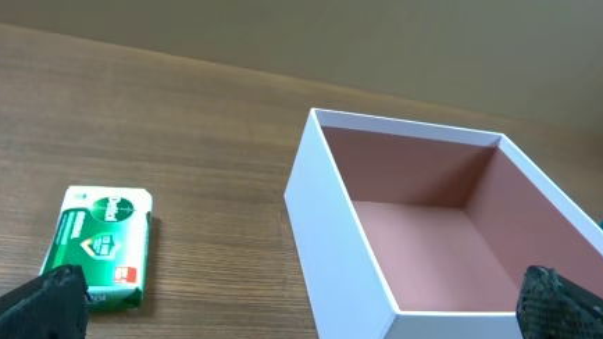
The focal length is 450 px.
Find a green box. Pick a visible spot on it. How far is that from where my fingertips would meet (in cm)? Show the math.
Where the fingertips would meet: pixel (300, 288), depth ≈ 9.5 cm
Green box: pixel (102, 234), depth ≈ 28.0 cm
Ahead = object depth - fingertip depth = 28.0 - 9.5 = 18.5 cm
Right of the fingertips ≈ -12.6 cm
Down from the fingertips ≈ 3.2 cm
Distance = sqrt(ahead^2 + right^2 + down^2) = sqrt(18.5^2 + (-12.6)^2 + 3.2^2) = 22.6 cm
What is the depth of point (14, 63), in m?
0.480
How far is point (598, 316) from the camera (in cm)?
7.1
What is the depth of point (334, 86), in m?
0.643
